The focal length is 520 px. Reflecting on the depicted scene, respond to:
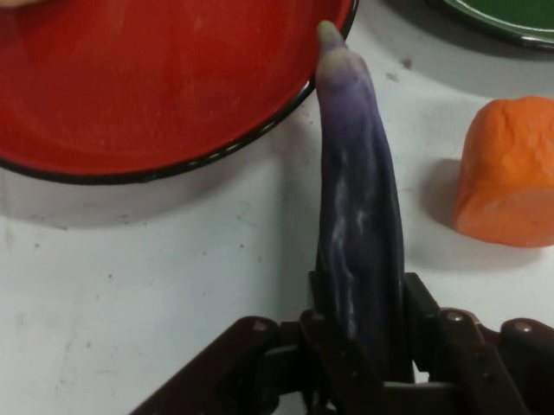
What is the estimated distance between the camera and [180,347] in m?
0.240

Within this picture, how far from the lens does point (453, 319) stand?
13.1 centimetres

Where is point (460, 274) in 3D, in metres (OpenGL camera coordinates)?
(0.085, -0.032, -0.245)

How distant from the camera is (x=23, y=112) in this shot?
277 millimetres

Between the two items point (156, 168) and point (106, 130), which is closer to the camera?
point (156, 168)

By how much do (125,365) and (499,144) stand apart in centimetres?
18.6

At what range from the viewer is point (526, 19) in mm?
288

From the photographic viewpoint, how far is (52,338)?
0.243 meters

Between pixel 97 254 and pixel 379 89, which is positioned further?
pixel 379 89

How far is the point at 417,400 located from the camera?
0.340 ft

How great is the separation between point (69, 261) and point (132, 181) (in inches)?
2.49

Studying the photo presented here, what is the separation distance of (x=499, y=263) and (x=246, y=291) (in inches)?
4.67

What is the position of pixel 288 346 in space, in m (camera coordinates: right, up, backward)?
(0.003, -0.035, -0.132)

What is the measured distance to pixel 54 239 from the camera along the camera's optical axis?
0.849ft

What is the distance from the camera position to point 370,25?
0.291m

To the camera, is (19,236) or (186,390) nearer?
(186,390)

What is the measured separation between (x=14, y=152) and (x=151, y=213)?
0.066 m

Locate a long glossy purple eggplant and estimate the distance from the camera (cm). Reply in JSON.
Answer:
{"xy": [360, 234], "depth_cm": 17.3}

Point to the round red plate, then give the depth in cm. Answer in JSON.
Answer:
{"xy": [131, 96], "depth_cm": 28.1}
